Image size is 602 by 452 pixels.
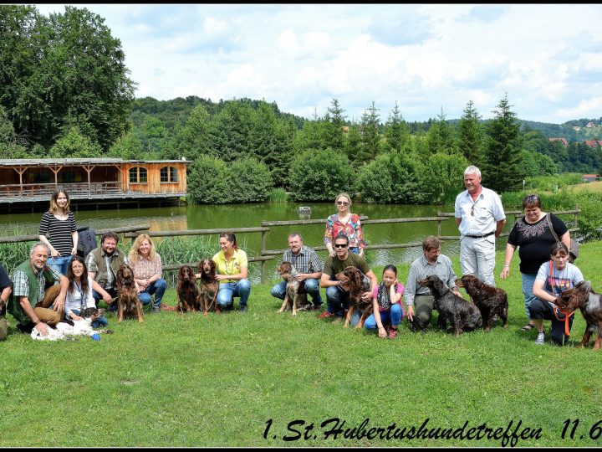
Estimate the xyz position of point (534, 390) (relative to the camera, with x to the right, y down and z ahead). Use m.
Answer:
(1.98, 1.39, 4.70)

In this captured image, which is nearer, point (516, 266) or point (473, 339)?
point (473, 339)

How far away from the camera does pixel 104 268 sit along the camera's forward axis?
7320 millimetres

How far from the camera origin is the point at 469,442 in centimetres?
391

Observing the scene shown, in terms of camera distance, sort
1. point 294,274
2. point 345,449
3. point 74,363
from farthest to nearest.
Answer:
point 294,274 > point 74,363 > point 345,449

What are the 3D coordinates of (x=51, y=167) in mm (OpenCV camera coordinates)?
(-17689, -4119, 39281)

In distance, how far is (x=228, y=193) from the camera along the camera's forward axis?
44.5 m

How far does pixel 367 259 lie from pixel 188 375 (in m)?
9.31

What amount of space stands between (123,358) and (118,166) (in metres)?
38.9

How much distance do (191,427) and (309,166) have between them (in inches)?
1685

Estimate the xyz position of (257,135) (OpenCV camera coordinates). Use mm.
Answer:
(-3990, -8246, 50375)

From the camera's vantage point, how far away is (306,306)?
7699 millimetres

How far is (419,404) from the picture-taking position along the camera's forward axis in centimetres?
446

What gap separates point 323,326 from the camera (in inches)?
267

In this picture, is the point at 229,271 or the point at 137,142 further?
the point at 137,142

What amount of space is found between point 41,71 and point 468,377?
161ft

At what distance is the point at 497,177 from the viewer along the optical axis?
4191 centimetres

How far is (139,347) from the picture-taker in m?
6.04

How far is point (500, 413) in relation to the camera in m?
4.28

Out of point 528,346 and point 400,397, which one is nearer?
point 400,397

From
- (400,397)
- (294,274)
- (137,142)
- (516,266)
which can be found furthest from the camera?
(137,142)

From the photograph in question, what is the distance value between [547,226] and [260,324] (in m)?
3.54

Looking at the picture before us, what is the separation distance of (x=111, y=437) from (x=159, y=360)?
161cm
